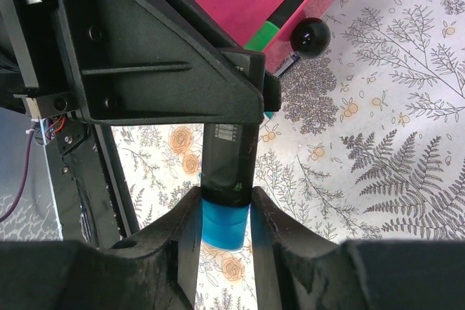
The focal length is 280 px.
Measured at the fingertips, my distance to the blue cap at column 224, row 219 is 1.5 centimeters.
